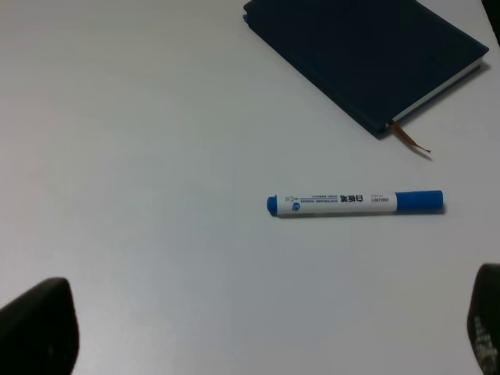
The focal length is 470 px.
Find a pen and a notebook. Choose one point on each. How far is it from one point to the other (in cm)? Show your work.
Pen: at (410, 201), depth ≈ 38.5 cm
Notebook: at (383, 56), depth ≈ 47.2 cm
Offset in the image plane ≈ 14.1 cm
Depth offset = 47.2 - 38.5 = 8.7 cm
Distance = √(offset in the image plane² + depth offset²) = √(14.1² + 8.7²) = 16.6 cm
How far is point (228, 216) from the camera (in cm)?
39.0
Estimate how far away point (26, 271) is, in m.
0.365
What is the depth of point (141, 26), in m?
0.521
